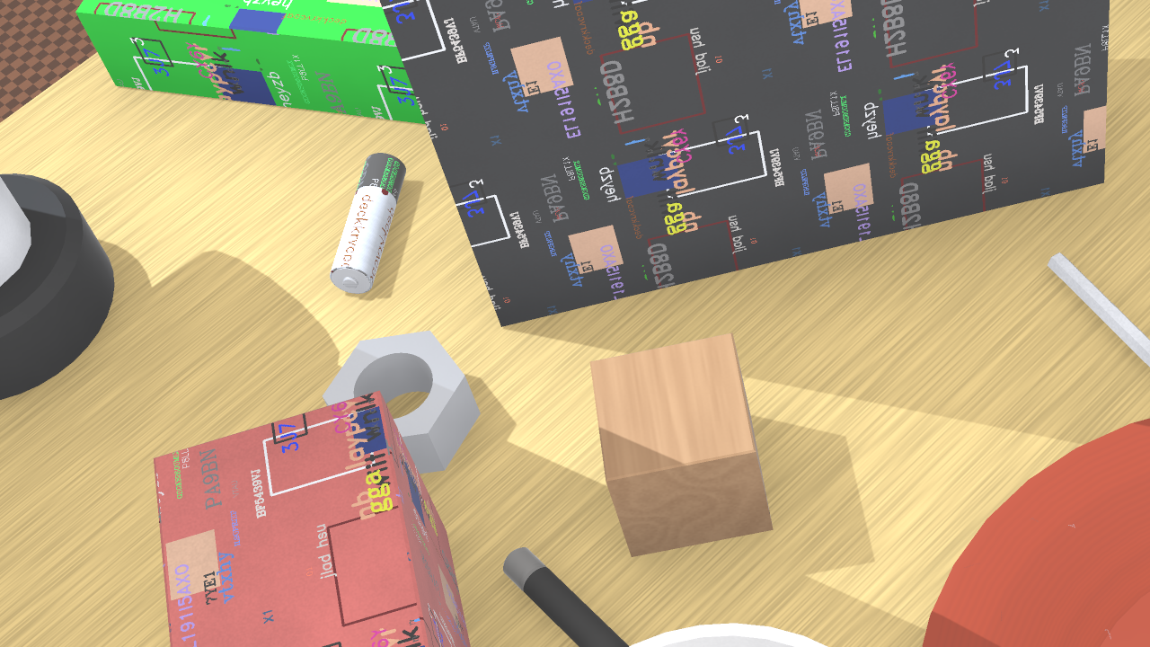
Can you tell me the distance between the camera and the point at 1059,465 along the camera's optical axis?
0.52 m

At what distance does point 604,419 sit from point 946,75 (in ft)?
0.46

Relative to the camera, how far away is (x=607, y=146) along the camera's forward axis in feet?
1.80

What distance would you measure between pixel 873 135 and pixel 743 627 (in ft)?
0.67

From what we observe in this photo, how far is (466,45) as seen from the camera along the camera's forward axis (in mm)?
513

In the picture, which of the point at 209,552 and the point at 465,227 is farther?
the point at 465,227

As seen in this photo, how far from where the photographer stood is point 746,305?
59.3cm

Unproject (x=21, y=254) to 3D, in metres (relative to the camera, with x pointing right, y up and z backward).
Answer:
(-0.179, 0.022, -0.616)

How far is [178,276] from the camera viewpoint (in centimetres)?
64.8

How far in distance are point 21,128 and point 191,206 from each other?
0.09 m

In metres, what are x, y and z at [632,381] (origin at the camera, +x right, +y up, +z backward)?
(0.016, -0.016, -0.532)

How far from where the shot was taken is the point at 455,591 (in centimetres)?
54.1

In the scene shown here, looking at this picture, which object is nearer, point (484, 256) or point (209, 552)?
point (209, 552)

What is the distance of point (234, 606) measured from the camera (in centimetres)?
47.3

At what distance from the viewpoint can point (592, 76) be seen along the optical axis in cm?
52.8

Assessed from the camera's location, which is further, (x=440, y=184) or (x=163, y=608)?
(x=440, y=184)

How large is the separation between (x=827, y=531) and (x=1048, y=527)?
0.204 ft
